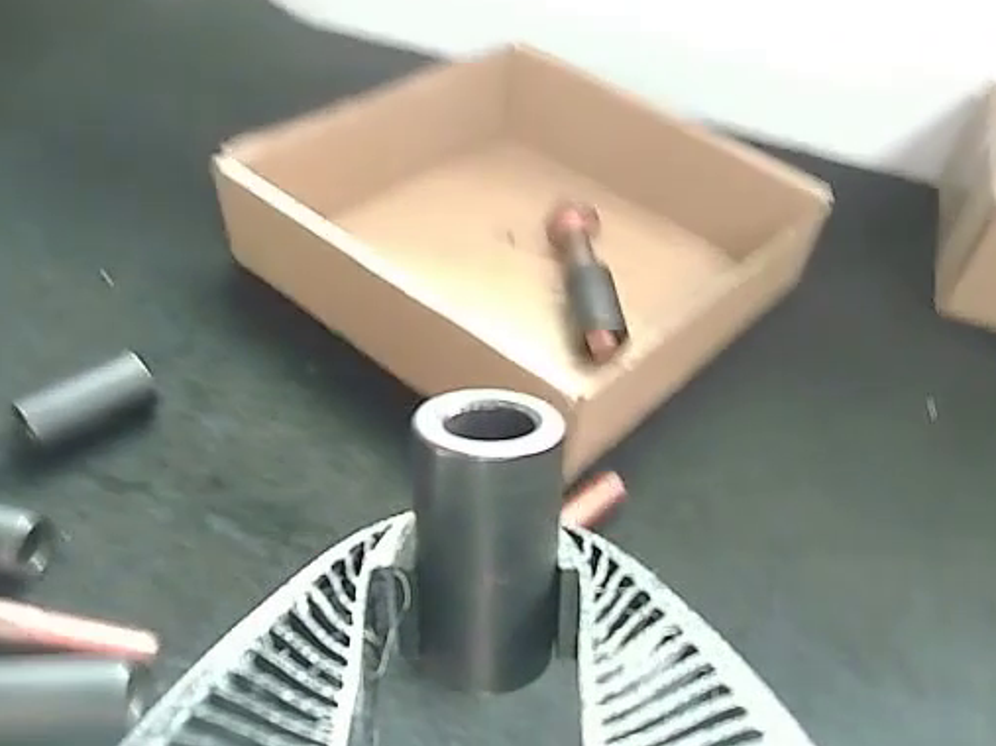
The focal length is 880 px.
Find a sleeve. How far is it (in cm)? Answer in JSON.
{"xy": [490, 507], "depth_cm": 11.5}
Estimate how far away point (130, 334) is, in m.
0.29
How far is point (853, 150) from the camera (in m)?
0.44
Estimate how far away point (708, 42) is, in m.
0.43
